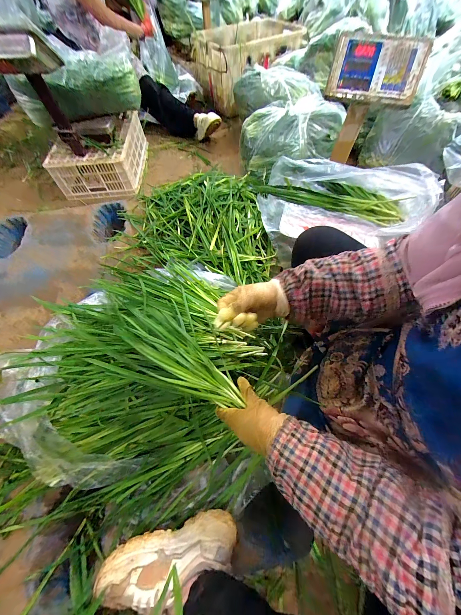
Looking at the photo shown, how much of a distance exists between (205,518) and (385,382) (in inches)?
16.12

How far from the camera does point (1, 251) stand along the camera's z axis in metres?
0.915

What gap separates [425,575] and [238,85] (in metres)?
1.762

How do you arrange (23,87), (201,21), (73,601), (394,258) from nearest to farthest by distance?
(394,258) < (73,601) < (23,87) < (201,21)

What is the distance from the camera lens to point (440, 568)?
17.9 cm

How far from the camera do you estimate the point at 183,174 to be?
1308mm

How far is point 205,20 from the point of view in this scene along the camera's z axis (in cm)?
176.1

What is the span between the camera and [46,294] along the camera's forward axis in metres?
0.752

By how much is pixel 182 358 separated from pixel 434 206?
666mm

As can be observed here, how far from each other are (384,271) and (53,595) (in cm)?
81.9

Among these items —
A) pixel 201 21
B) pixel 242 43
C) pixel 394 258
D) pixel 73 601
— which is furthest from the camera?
pixel 201 21

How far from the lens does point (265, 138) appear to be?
38.82 inches

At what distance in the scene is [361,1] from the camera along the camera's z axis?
1.380m

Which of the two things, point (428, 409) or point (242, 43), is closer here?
point (428, 409)

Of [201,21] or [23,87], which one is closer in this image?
[23,87]

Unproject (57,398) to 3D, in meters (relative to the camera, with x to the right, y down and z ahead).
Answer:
(-0.339, 0.178, 0.431)

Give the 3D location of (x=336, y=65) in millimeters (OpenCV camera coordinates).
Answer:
(297, -675, 614)

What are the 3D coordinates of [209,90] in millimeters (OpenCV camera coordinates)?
(-155, -1577, 1595)

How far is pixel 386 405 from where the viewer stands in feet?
1.116

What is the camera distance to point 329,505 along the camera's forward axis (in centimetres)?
22.9

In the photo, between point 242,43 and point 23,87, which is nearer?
point 23,87

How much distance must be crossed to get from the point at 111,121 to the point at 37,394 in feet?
4.500

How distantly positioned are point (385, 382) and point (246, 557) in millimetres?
424
